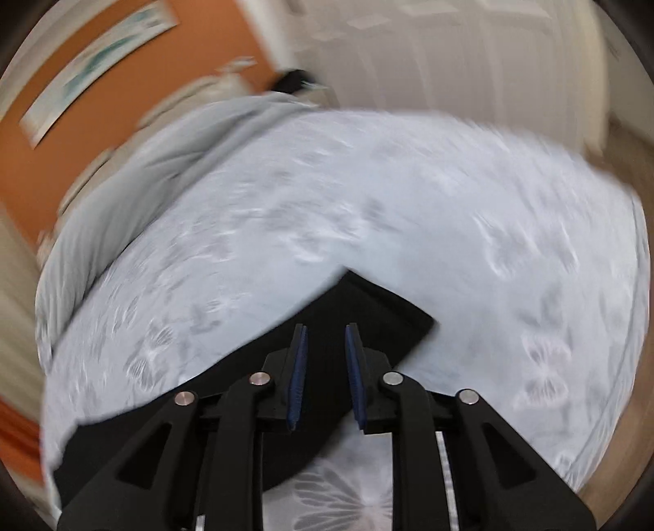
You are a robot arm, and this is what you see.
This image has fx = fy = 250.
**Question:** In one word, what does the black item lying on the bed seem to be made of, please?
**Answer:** Fabric

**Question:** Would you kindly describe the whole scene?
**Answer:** A bed with a pale, floral and butterfly-patterned cover fills most of the view, with a flat black piece of cloth lying on it near the dark gripper. Behind the bed are an orange wall with a framed picture and a white panelled door, and a wood-look floor shows at the right.

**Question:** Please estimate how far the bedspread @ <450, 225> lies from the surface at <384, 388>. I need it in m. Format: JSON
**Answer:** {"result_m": 0.263}

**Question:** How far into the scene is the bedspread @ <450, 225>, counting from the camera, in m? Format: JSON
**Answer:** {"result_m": 0.280}

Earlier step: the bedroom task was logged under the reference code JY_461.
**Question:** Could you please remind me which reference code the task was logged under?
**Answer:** JY_461

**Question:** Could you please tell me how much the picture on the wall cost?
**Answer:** Can't tell from the photo.

